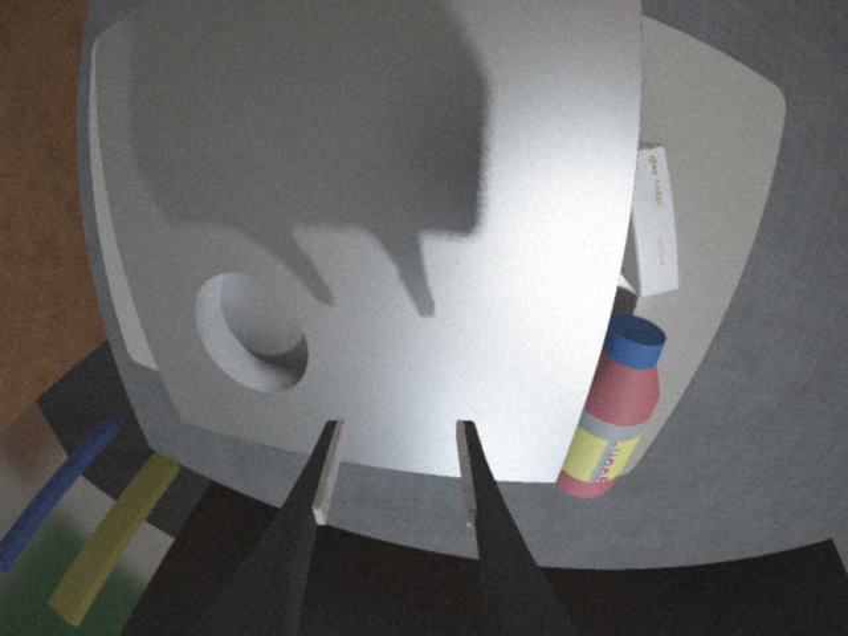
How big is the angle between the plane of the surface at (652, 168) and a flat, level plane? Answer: 0 degrees
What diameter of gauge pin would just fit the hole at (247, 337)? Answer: 5.5 cm
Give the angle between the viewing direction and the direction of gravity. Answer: 30 degrees
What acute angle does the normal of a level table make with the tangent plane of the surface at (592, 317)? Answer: 90 degrees
